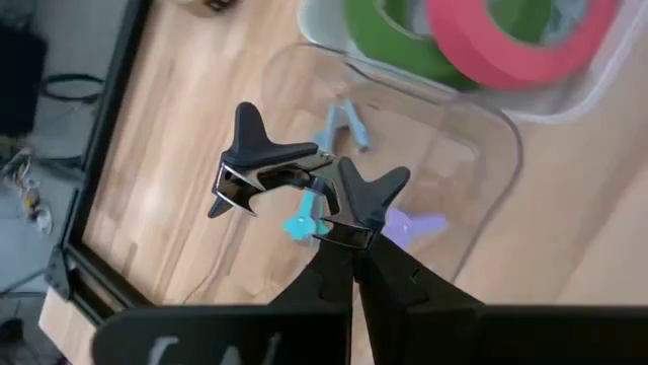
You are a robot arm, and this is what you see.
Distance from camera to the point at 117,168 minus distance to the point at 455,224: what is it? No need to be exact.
17 cm
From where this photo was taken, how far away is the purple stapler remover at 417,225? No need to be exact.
25 cm
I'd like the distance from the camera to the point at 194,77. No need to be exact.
39 cm
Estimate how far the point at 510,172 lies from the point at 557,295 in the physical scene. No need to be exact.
10 cm
